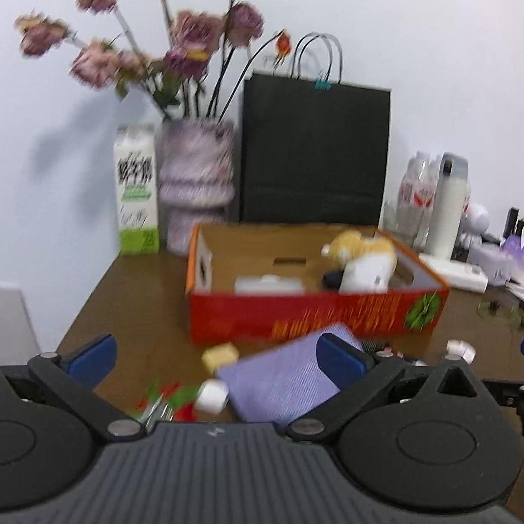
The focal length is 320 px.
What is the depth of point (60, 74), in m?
0.534
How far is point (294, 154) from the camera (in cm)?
50.0
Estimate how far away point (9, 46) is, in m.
0.491
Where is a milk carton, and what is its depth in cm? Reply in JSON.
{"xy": [135, 190], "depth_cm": 53.2}
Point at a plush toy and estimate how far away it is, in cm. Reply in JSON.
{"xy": [363, 259], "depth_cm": 37.4}
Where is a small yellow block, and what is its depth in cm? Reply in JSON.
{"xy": [219, 355], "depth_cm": 31.0}
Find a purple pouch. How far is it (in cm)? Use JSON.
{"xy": [283, 377], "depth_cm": 26.1}
